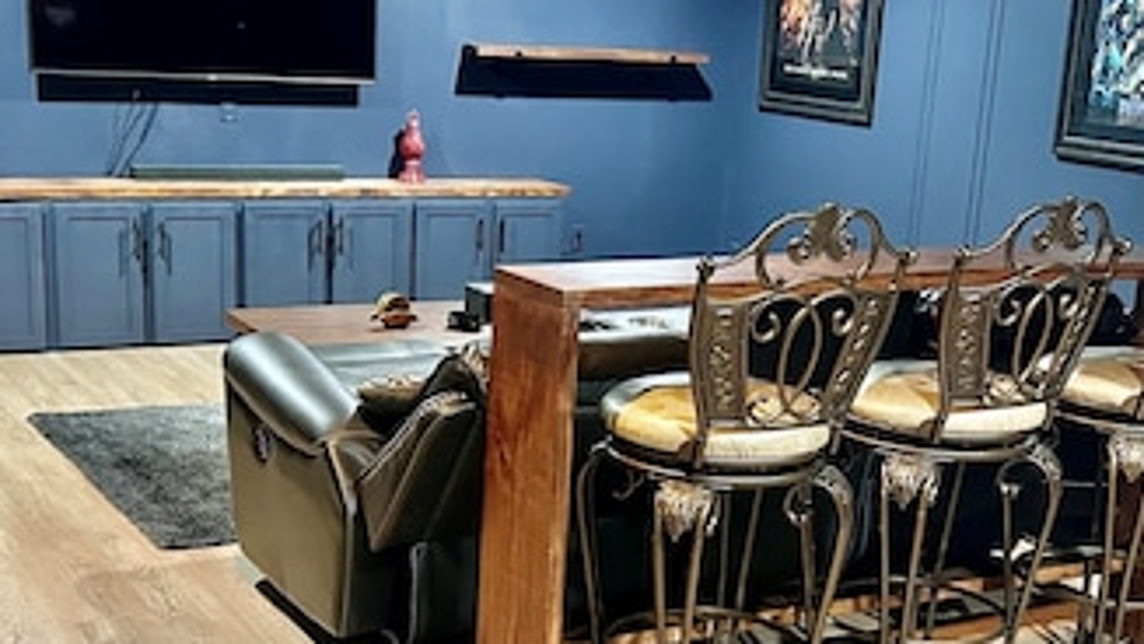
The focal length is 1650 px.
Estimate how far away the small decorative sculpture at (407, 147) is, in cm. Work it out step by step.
Edge pixels: (408, 111), (407, 184)
Physical span ≈ 33.5 cm
Apparent span = √((408 − 407)² + (184 − 111)²) = 73 px
Distance = focal length × physical span ÷ apparent span = 1650 × 33.5 ÷ 73 = 757.2 cm
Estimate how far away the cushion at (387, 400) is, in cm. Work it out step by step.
Edge pixels: (356, 394), (424, 394)
Physical span ≈ 14.4 cm
Apparent span = 424 − 356 = 68 px
Distance = focal length × physical span ÷ apparent span = 1650 × 14.4 ÷ 68 = 349.4 cm
